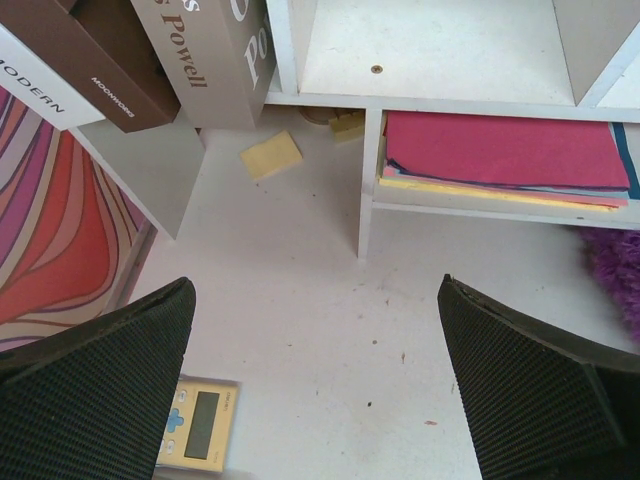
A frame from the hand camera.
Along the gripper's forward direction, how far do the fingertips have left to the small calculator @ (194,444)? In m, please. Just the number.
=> 0.007
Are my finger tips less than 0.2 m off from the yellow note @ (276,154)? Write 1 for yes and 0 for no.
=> 0
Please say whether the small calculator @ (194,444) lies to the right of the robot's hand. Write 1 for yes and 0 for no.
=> 0
